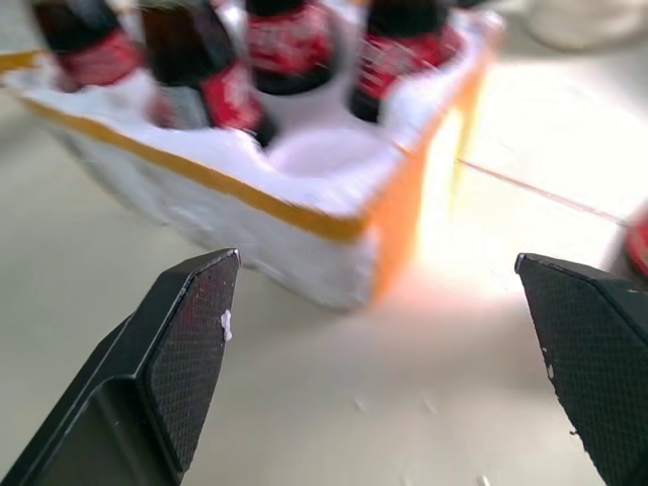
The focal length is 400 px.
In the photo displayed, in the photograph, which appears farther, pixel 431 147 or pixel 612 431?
pixel 431 147

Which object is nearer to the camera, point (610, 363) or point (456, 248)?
point (610, 363)

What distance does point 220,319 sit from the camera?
0.284 feet

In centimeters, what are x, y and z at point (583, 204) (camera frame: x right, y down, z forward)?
(18.2, -2.6, 27.3)

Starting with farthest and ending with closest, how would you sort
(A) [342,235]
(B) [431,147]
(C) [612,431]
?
1. (B) [431,147]
2. (A) [342,235]
3. (C) [612,431]

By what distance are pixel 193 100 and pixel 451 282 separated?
177mm

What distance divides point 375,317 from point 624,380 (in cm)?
17.3

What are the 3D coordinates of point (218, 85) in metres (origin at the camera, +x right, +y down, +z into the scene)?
(-0.050, -0.077, 0.196)

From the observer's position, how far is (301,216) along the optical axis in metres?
0.159

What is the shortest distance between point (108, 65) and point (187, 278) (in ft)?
0.723

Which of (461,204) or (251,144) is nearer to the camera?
(251,144)

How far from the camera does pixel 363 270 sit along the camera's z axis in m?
0.188

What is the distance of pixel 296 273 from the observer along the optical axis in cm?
21.6

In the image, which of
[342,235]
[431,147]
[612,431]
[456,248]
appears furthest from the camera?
[456,248]

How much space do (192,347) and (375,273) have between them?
0.139 m

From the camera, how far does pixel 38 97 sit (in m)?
0.233

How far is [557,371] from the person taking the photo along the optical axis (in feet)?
0.267

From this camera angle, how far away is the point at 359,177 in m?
0.163

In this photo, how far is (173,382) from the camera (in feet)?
0.207

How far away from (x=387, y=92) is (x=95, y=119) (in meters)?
0.155

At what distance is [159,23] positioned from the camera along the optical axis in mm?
177

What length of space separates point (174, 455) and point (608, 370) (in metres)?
0.073

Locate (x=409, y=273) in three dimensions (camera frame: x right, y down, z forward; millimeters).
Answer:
(56, 20, 249)
